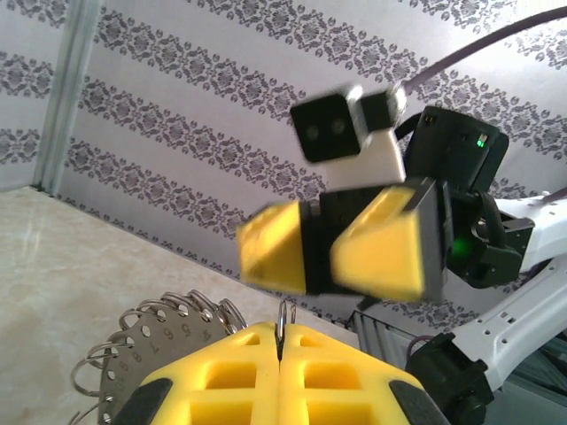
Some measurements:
<question>Please tell me the depth of the spot at [97, 35] as seen from the camera. (Unit: centimeters) Format: JSON</question>
<answer>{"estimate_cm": 68.1}</answer>
<question>What is the Euclidean distance between the spot at [45, 142] and the spot at [208, 387] in centimeters? Format: JSON</question>
<answer>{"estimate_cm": 82.2}</answer>
<question>I want to know how far the spot at [137, 65] is from the camera. (Unit: centimeters) Format: JSON</question>
<answer>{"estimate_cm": 68.5}</answer>
<question>what depth is the spot at [228, 118] at
(Unit: centimeters) Format: JSON</question>
<answer>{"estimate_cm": 68.9}</answer>
<question>Find the depth of the spot at [57, 170]. (Unit: centimeters) Format: JSON</question>
<answer>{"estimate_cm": 74.8}</answer>
<question>Is the gap between the camera and the spot at [75, 118] smaller than 50 centimeters? Format: JSON</question>
<answer>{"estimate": false}</answer>
<question>Say whether the spot at [45, 142] sits closer to the lens than the spot at [208, 387] does. Format: JSON</question>
<answer>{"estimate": false}</answer>
